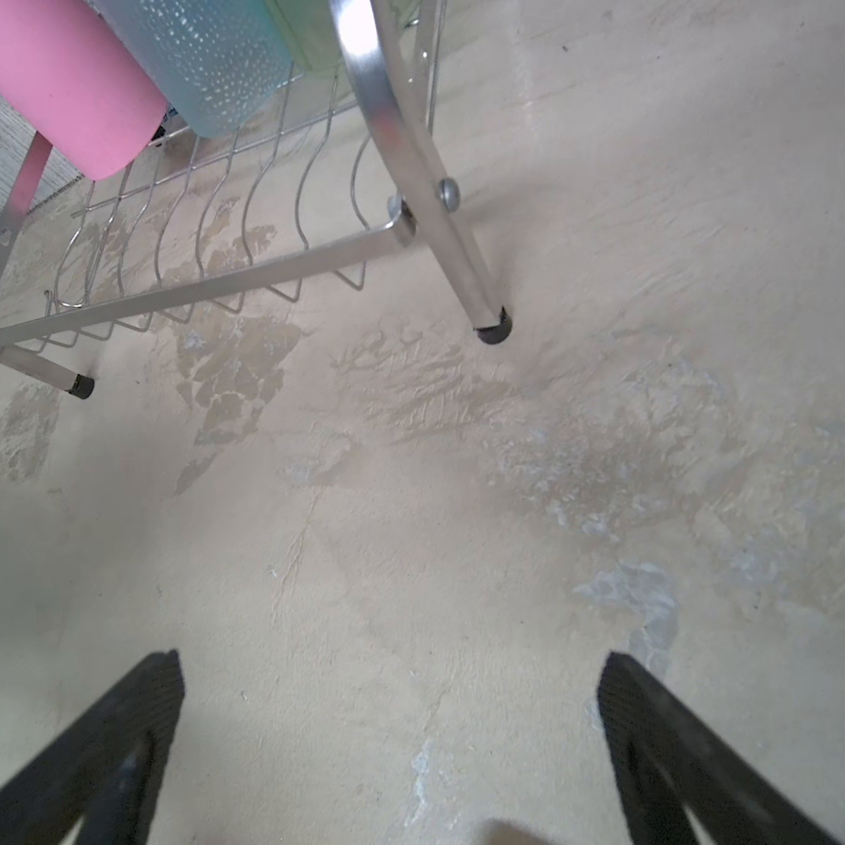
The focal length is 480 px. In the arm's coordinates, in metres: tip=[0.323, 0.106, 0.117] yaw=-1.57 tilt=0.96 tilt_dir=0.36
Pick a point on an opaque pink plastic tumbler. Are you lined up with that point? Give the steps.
Opaque pink plastic tumbler: at (41, 48)
Going straight down, the gripper lands at: (507, 664)
Error right in the picture ≈ -0.197 m
Error up in the picture ≈ 0.293 m
Picture right, in the arm's axes = (cos(yaw), sin(yaw)) = (cos(-1.57), sin(-1.57)) = (0.001, -1.000)
Picture up, in the arm's axes = (-sin(yaw), cos(yaw)) = (1.000, 0.001)
Move = error right × picture right + error up × picture up = -0.197 × (0.001, -1.000) + 0.293 × (1.000, 0.001) = (0.293, 0.197) m
New position = tip + move = (0.323, 0.106) + (0.293, 0.197) = (0.616, 0.303) m
Distance to move = √(0.293² + 0.197²) = 0.353 m
Lined up (within 0.02 m)? 0.353 ≥ 0.02, so no
